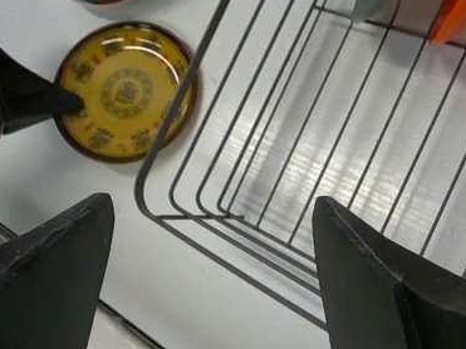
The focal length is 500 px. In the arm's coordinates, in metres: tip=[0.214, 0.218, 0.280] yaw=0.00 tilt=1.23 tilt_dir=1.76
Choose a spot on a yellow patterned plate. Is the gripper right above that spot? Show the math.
Yellow patterned plate: at (127, 67)
Spot straight below the gripper: (385, 265)
Error right in the picture ≈ -0.238 m
Error up in the picture ≈ 0.204 m
Picture right, in the arm's axes = (cos(yaw), sin(yaw)) = (cos(0.00), sin(0.00)) = (1.000, 0.000)
Picture up, in the arm's axes = (-sin(yaw), cos(yaw)) = (0.000, 1.000)
Move = error right × picture right + error up × picture up = -0.238 × (1.000, 0.000) + 0.204 × (0.000, 1.000) = (-0.238, 0.204) m
New position = tip + move = (0.214, 0.218) + (-0.238, 0.204) = (-0.024, 0.422) m
Length of the move = √((-0.238)² + 0.204²) = 0.313 m
Lined up (within 0.02 m)? 0.313 ≥ 0.02, so no
